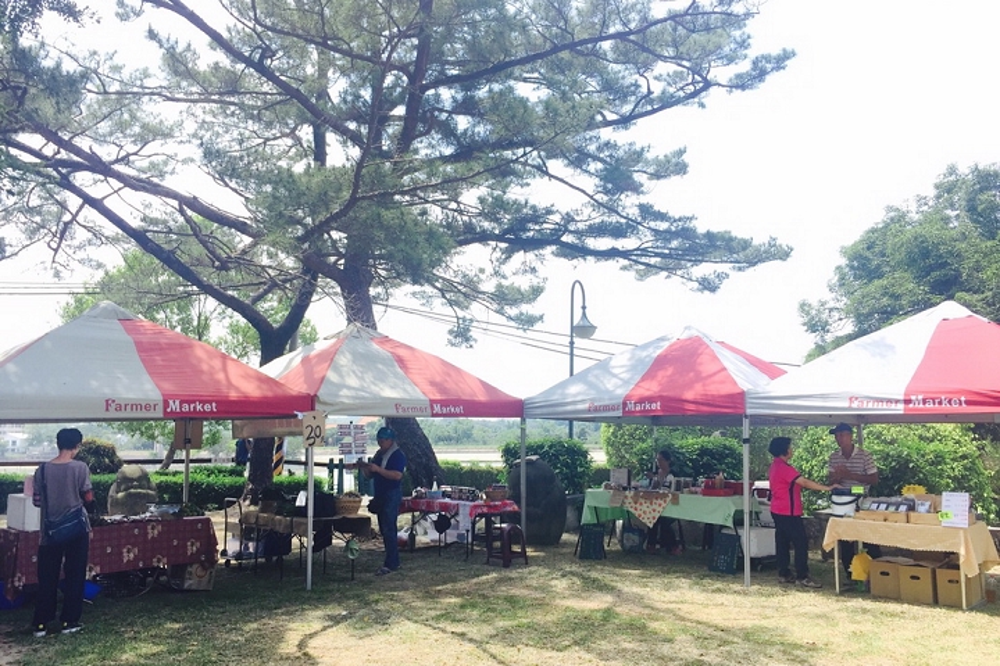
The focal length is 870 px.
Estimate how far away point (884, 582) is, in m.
8.094
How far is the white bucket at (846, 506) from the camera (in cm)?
839.8
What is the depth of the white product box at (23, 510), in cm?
723.4
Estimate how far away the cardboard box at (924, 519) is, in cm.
778.9
